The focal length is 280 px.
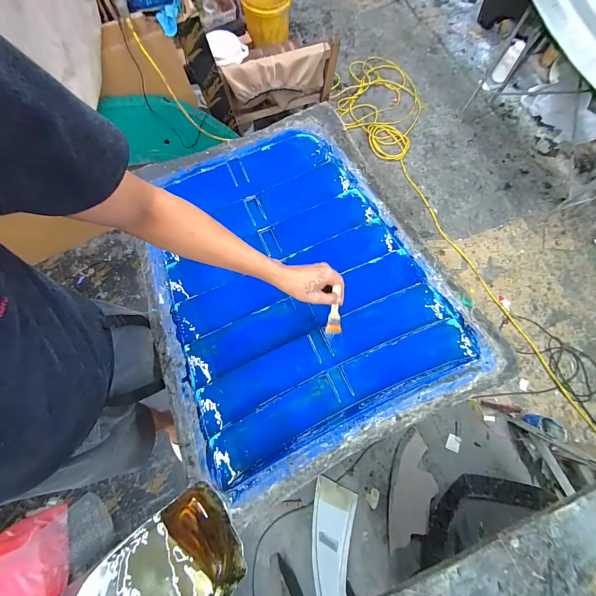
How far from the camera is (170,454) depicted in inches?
47.85

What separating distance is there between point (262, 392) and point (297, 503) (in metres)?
0.922

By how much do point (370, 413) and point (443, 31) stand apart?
2.636m

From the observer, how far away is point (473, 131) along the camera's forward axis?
1729mm

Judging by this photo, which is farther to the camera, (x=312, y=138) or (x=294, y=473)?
(x=312, y=138)

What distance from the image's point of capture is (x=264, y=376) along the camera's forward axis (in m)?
0.592

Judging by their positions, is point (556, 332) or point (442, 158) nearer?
point (556, 332)

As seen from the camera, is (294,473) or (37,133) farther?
(294,473)

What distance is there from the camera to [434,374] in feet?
1.898

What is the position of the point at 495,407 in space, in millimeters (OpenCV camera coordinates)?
(925, 515, 1332)

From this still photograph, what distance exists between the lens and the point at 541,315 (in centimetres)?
145.0

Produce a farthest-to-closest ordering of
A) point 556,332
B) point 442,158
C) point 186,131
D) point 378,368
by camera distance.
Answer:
point 442,158
point 556,332
point 186,131
point 378,368

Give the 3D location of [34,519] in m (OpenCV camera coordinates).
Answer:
(-1.058, 0.887, 1.120)

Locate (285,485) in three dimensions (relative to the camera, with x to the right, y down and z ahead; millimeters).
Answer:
(-23, 351, 527)

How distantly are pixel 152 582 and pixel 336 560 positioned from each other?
997 millimetres

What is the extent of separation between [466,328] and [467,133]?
1.684 meters

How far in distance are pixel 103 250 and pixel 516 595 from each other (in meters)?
1.860

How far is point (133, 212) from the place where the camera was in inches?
14.32

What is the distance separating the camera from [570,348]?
55.80 inches

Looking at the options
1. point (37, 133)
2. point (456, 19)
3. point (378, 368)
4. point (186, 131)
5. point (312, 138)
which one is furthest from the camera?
point (456, 19)

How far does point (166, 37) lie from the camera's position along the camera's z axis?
3.067 ft

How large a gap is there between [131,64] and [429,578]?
1.497m

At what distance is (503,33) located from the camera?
1.787 metres
